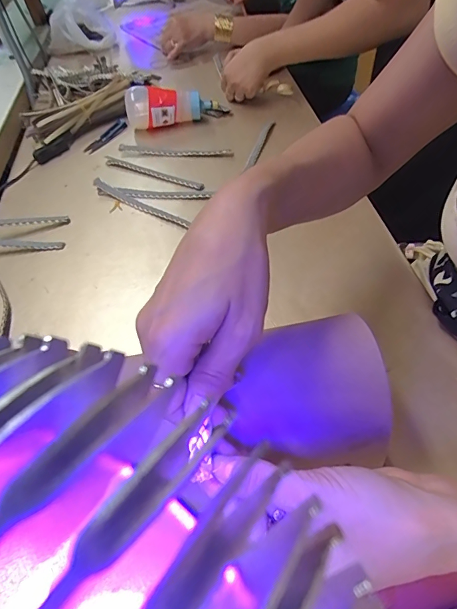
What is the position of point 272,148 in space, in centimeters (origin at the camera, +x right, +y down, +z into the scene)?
(7.0, -24.5, 62.8)

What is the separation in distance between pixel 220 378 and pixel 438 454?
0.225 meters

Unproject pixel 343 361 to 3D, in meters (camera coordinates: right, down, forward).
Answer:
(0.074, 0.037, 0.257)

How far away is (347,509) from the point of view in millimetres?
177

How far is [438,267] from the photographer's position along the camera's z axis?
1.390 feet

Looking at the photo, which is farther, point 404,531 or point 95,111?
point 95,111

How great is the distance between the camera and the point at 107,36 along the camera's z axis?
3.268 feet

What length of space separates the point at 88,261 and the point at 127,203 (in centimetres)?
11.2

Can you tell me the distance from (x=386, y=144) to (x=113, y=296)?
324 millimetres

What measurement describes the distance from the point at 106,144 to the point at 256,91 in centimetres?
27.4

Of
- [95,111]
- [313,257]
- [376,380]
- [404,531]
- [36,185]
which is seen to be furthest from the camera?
[95,111]

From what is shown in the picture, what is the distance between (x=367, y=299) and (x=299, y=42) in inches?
18.47

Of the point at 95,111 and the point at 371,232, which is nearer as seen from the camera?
the point at 371,232

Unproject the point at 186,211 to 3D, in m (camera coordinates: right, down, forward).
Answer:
(-0.056, -0.125, 0.536)

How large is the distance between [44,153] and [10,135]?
0.092 m

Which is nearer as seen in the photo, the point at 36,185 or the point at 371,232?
the point at 371,232

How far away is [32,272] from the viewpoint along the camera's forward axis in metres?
0.507

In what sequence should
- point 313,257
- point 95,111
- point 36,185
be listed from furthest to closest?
point 95,111 → point 36,185 → point 313,257

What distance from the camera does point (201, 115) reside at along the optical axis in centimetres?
70.0

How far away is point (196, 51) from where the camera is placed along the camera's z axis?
2.942ft

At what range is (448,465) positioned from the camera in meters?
0.317

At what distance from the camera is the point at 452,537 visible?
0.565 feet

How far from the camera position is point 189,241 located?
0.213 meters
